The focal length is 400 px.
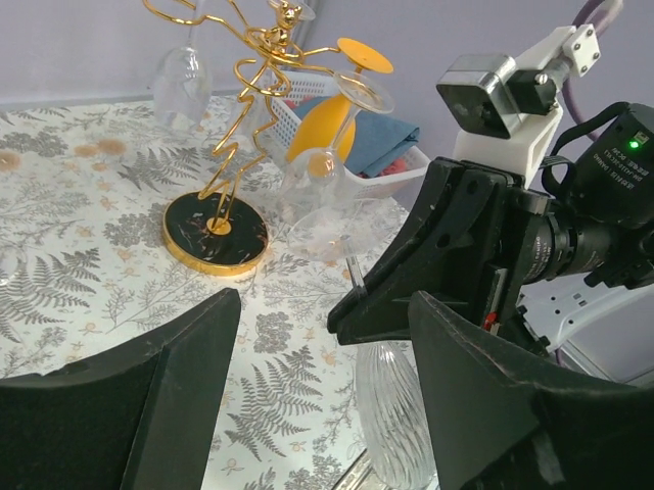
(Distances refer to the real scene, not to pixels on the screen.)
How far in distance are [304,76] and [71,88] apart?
0.449m

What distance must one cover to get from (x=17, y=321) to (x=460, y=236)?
452 mm

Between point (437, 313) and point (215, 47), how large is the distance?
0.882 m

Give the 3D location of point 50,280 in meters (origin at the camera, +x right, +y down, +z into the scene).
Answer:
(-0.322, 0.034, 0.453)

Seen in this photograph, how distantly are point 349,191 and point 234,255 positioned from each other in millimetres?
241

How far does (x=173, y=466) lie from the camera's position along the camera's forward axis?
90 mm

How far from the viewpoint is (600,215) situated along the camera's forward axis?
24.6 centimetres

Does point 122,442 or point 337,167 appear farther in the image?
point 337,167

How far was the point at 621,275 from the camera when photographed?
28.8 cm

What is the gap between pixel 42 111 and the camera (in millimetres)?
623

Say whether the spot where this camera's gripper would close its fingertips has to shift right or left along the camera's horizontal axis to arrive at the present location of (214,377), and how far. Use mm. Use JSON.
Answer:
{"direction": "left", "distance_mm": 31}

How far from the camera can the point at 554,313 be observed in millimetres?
493

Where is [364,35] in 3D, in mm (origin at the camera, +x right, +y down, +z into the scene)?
(77, -475, 870)

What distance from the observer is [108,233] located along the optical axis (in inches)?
20.74

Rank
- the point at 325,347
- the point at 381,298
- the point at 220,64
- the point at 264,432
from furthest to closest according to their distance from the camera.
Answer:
the point at 220,64 → the point at 325,347 → the point at 264,432 → the point at 381,298

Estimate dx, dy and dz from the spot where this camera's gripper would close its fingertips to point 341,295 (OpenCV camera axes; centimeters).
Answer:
(2.3, 5.2, 47.6)

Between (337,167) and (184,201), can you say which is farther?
(184,201)

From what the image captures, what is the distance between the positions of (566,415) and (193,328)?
85mm

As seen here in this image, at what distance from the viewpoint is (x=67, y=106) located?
65.4cm

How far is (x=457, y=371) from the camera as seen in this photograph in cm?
9.6

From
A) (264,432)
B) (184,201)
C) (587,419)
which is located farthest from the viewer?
(184,201)

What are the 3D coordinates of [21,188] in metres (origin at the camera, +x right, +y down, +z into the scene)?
(-0.405, -0.082, 0.517)

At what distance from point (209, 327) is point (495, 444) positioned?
0.261 ft

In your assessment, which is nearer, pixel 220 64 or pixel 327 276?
pixel 327 276

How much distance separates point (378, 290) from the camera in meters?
0.226

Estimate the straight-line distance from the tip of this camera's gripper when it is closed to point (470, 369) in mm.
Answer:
71

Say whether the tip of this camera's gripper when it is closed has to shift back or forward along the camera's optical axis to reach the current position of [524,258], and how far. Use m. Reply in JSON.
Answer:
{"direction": "forward", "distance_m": 0.072}
